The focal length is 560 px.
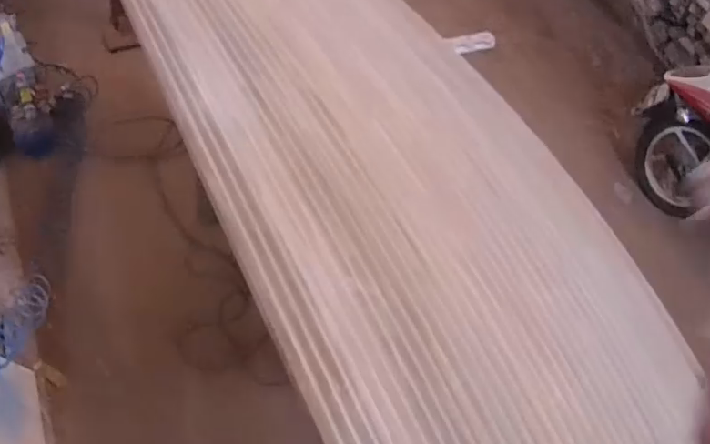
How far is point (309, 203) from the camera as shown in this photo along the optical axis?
3.242ft

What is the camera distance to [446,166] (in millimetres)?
1098

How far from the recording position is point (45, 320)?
4.500ft

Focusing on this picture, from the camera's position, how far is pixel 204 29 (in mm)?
1219

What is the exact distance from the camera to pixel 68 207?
66.66 inches

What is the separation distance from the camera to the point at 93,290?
152.1 cm

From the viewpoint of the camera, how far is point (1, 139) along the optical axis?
5.852 ft

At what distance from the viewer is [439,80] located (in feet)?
4.160

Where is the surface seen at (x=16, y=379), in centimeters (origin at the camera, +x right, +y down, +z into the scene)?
(-88.3, 43.7, 125.5)

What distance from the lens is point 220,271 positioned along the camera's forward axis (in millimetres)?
1694
